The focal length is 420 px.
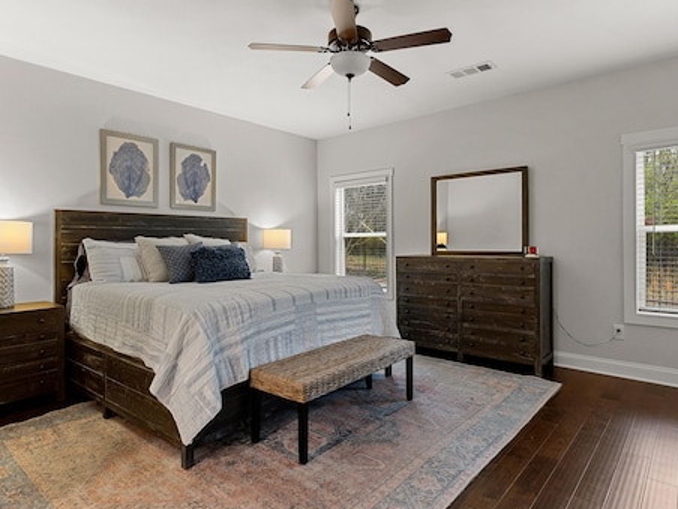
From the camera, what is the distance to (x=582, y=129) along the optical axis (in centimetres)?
395

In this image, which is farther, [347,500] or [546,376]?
[546,376]

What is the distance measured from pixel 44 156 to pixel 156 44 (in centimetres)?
143

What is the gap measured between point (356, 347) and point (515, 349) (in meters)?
1.74

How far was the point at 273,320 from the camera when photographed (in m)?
2.69

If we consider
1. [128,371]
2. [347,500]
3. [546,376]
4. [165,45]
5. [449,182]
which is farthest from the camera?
[449,182]

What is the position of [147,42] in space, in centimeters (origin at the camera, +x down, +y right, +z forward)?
(-159, -144, 316)

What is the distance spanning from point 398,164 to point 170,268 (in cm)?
306

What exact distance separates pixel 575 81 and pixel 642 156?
0.92m

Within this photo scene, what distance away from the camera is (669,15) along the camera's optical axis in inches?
112

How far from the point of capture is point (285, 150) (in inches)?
226

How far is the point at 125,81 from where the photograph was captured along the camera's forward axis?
394 centimetres

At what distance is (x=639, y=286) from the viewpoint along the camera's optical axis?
373 cm

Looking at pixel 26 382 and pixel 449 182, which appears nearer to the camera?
pixel 26 382

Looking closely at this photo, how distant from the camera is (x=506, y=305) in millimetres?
3945

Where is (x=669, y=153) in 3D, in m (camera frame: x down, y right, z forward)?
(-0.85, 2.78, 3.58)

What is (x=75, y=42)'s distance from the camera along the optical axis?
3.15 metres

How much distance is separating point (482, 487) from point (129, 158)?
4015 mm

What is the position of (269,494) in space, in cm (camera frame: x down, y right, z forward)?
(113, -33, 202)

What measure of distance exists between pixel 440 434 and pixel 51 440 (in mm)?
2349

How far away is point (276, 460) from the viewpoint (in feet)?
7.65

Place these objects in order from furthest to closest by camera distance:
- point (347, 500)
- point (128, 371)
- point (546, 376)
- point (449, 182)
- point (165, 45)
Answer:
point (449, 182) → point (546, 376) → point (165, 45) → point (128, 371) → point (347, 500)

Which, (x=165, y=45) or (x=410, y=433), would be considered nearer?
(x=410, y=433)
